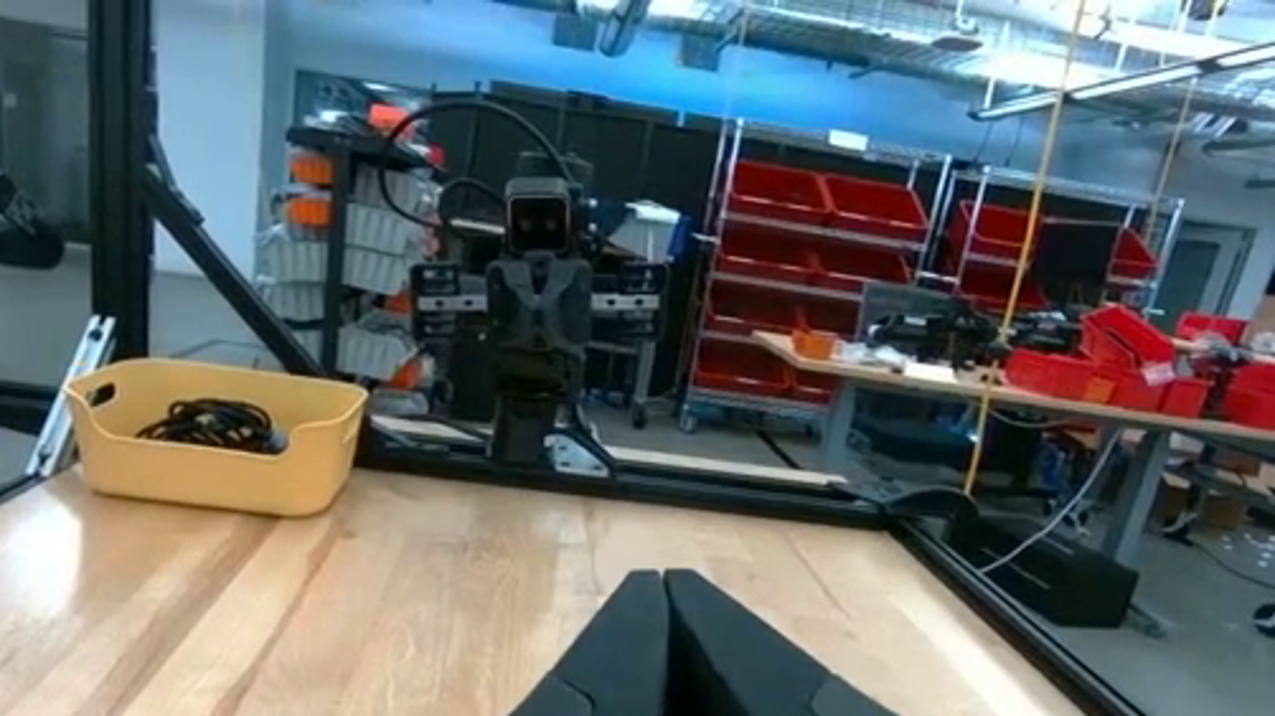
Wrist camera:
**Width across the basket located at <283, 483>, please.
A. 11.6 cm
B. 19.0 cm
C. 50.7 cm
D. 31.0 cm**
B.

